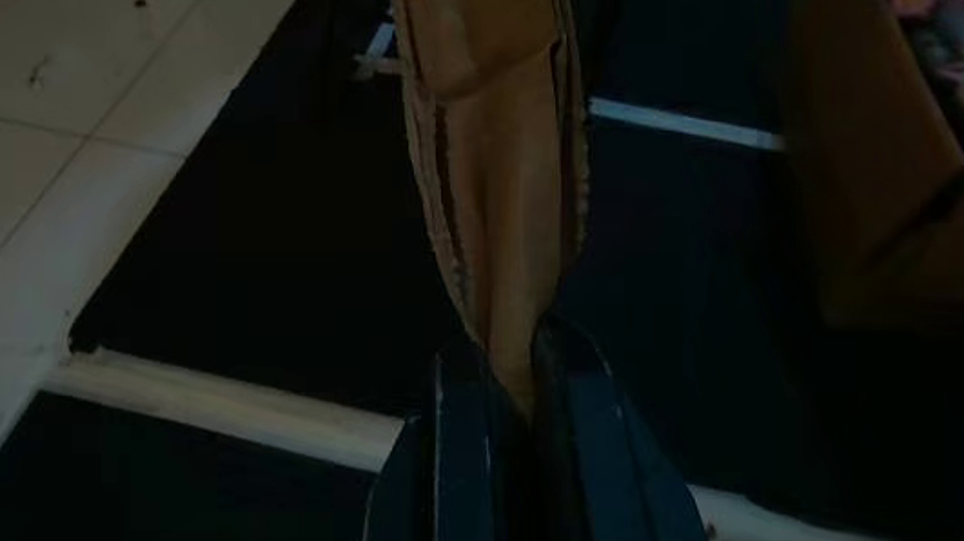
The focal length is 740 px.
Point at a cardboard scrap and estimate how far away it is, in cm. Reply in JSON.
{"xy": [496, 84], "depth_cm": 11.8}
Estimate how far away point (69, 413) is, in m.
0.867
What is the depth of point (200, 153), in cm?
111.9
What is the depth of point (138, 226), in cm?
103.4
